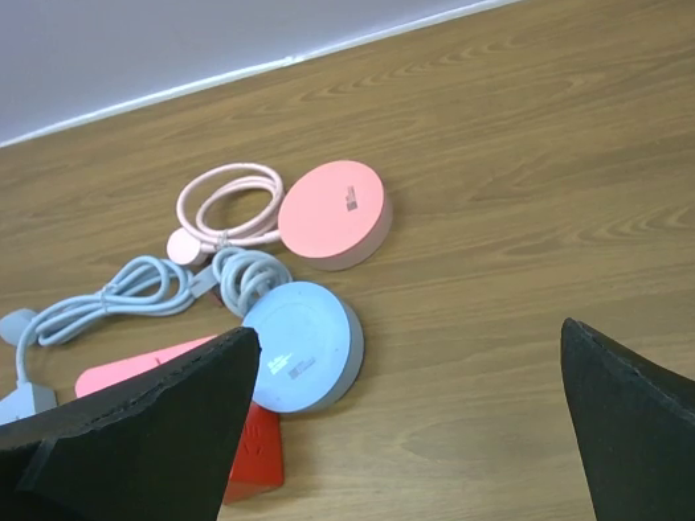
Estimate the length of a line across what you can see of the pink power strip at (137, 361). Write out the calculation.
Actual span: about 10.6 cm
Opposite edges: (76, 386), (194, 340)
Apparent span = sqrt((194 - 76)^2 + (386 - 340)^2) = 127 px
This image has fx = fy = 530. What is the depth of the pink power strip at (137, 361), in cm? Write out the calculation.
Distance from the camera = focal length * actual span / apparent span = 530 * 10.6 / 127 = 44.2 cm
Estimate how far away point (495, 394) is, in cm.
37.1
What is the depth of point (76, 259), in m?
0.583
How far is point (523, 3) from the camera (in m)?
0.548
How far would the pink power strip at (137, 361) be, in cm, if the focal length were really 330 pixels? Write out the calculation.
Distance from the camera = focal length * actual span / apparent span = 330 * 10.6 / 127 = 27.5 cm
